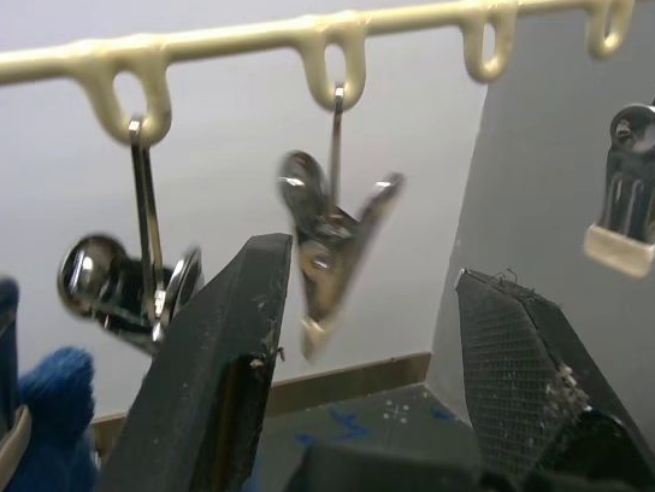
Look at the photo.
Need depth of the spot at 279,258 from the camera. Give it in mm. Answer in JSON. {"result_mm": 88}
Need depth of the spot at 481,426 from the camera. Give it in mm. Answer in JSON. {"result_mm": 82}
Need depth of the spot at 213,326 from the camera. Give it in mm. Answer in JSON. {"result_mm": 70}
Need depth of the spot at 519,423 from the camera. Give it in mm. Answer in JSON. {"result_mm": 72}
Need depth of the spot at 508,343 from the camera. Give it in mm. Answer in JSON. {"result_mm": 80}
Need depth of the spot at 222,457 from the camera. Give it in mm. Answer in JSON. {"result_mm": 65}
